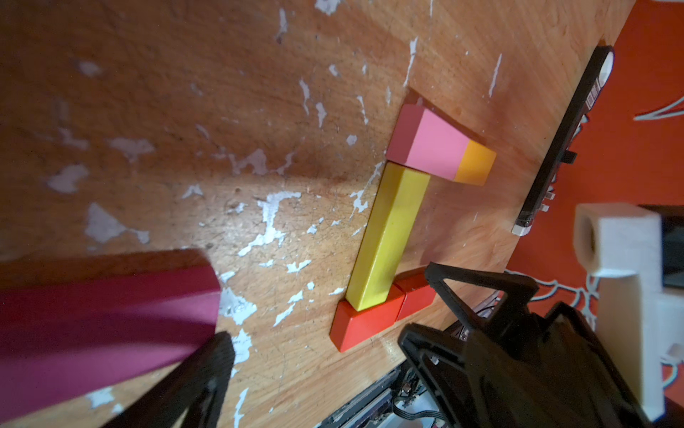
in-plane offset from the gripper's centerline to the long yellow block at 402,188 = 0.032 m to the right, then 0.036 m up
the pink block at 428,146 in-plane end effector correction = 0.046 m to the right, then 0.056 m up
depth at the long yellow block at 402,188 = 0.134 m
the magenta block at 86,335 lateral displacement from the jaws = 0.070 m to the left
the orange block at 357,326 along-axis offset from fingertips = 0.046 m
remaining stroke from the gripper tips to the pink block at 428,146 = 0.071 m
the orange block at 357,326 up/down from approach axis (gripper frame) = 0.049 m down
